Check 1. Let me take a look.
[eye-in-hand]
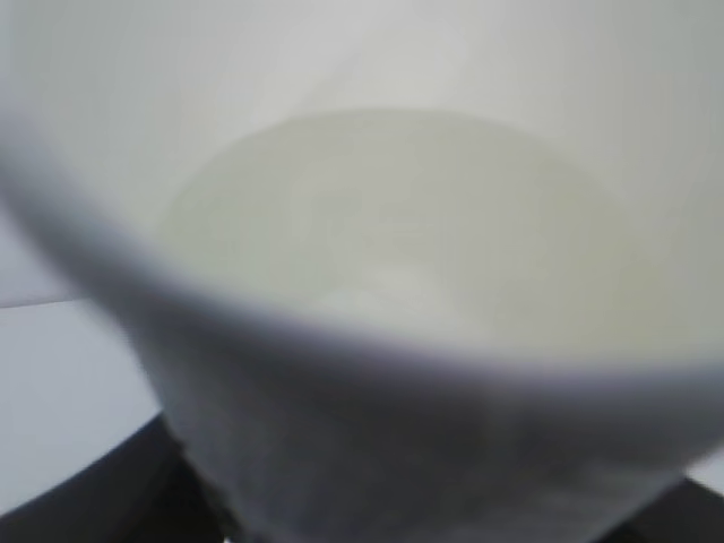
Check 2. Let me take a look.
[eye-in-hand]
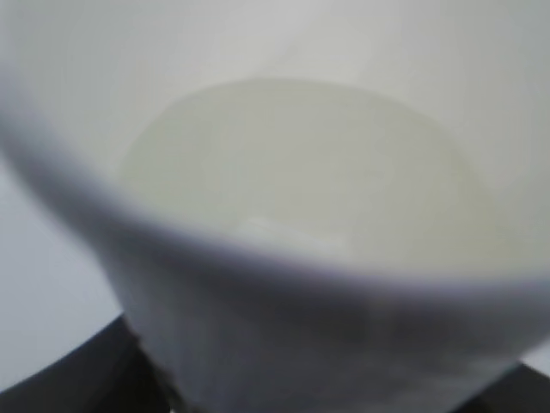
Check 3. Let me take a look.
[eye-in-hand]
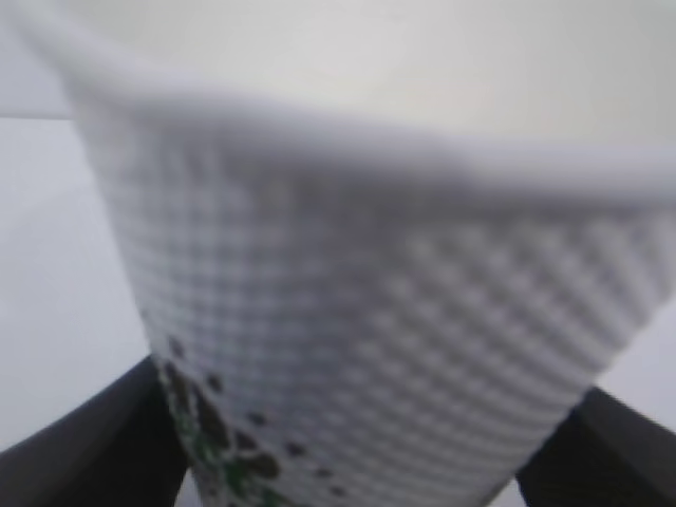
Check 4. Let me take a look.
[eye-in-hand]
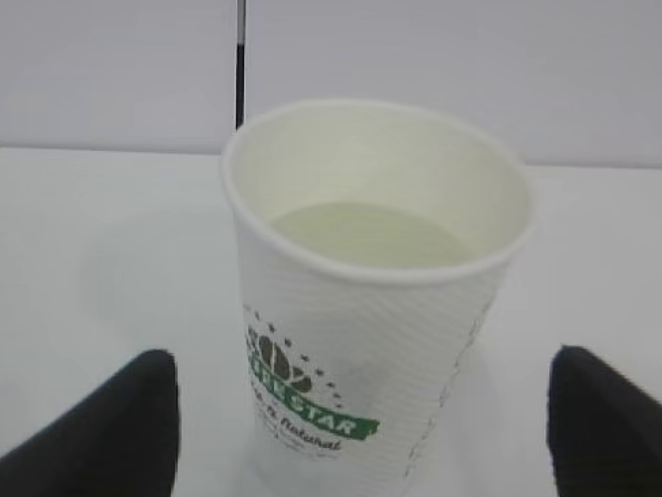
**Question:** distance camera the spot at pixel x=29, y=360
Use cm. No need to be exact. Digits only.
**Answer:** 29

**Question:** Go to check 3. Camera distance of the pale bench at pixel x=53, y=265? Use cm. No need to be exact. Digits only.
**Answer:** 21

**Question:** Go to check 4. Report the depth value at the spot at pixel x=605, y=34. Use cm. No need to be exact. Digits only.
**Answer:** 46

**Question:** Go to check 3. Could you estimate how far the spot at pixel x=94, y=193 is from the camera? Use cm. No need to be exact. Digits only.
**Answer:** 26

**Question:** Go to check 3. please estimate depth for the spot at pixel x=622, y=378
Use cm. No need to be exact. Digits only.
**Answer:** 23

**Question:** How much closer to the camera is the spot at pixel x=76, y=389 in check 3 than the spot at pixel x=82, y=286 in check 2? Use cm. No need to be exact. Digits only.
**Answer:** 4

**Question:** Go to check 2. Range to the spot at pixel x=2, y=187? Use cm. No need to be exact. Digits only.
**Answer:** 25

